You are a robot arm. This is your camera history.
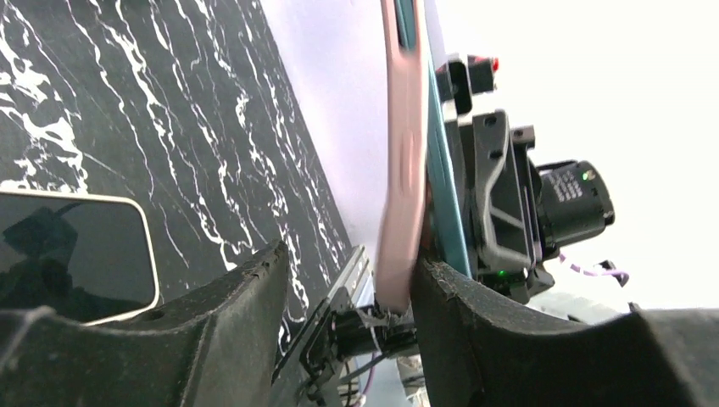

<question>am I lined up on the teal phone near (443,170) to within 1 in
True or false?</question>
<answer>false</answer>
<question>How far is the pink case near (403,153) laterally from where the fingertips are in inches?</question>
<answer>right: 0.7 in</answer>
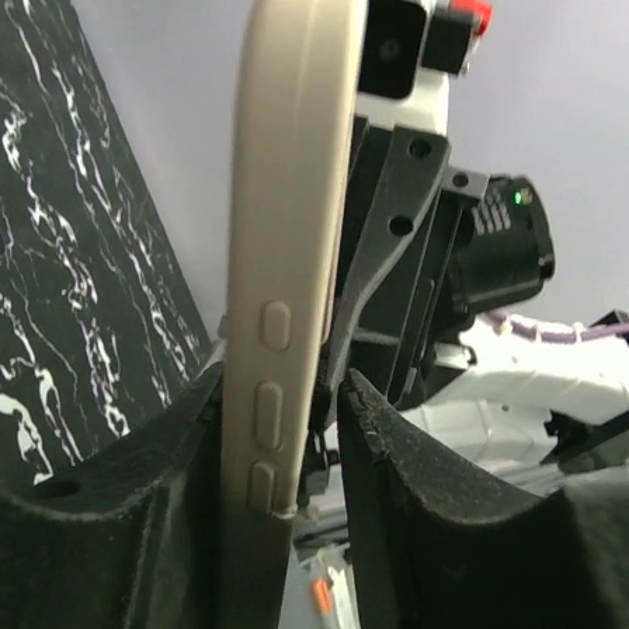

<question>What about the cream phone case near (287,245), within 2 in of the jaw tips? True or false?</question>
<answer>false</answer>
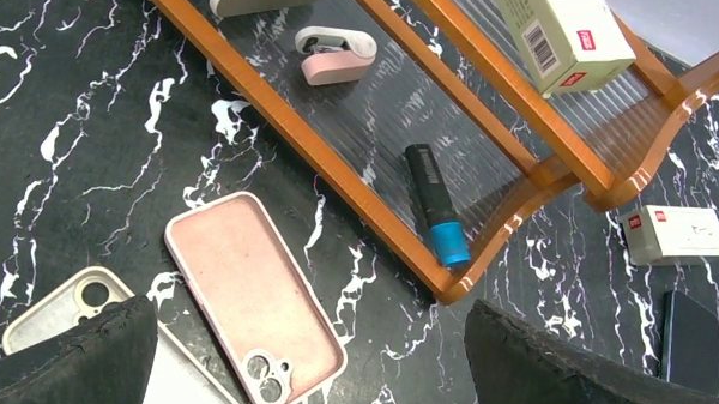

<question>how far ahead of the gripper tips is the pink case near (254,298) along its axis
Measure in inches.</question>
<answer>around 4.9 in</answer>
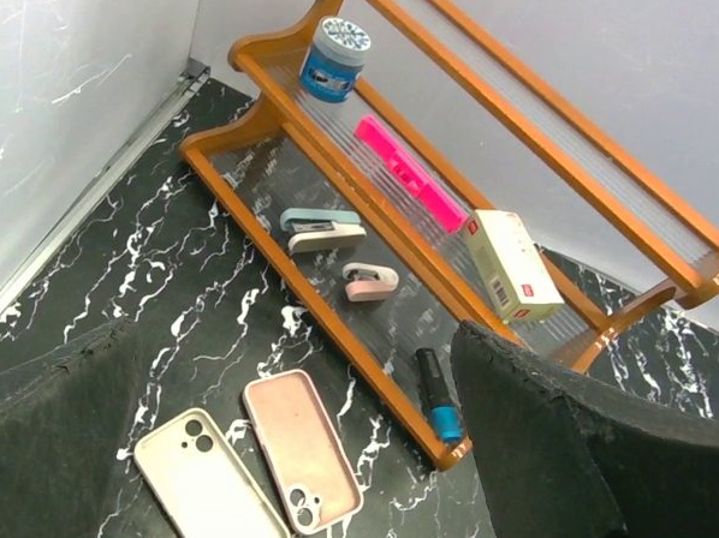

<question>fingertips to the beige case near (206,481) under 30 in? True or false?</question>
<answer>true</answer>
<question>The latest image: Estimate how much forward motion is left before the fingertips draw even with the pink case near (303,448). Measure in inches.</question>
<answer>around 4.2 in</answer>
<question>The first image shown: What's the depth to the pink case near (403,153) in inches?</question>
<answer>around 4.6 in</answer>
